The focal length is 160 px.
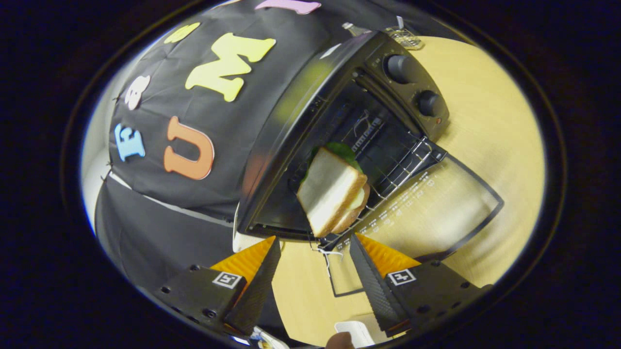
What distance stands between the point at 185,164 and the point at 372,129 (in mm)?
774

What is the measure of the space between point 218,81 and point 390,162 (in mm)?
676

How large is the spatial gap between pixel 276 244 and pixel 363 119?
0.252 meters

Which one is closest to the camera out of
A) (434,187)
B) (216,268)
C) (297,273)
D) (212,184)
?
(216,268)

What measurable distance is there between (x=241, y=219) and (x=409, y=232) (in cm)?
22.2

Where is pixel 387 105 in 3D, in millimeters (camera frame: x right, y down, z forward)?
(76, -84, 133)

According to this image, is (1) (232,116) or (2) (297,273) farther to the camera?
(1) (232,116)

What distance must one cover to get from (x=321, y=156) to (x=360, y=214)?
11.3cm

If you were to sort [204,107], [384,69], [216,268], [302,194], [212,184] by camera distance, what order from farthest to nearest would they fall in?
[212,184] → [204,107] → [302,194] → [384,69] → [216,268]

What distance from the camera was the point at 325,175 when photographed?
0.694 feet

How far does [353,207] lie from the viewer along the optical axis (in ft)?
0.597

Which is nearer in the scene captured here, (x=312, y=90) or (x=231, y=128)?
(x=312, y=90)

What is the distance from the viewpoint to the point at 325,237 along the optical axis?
0.243m

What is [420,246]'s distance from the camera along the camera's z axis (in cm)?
14.7

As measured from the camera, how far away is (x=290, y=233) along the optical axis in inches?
8.80

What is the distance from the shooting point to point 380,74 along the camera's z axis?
3.92 inches

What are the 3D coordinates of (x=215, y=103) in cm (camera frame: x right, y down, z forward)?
(-39.6, -33.7, 45.8)

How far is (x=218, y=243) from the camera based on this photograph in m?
0.649

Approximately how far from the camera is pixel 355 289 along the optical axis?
181 mm

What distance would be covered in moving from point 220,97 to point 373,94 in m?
0.603

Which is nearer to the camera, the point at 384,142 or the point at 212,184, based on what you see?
the point at 384,142

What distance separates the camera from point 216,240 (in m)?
0.656

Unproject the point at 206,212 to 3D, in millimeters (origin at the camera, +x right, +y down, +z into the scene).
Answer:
(-604, 230, 693)
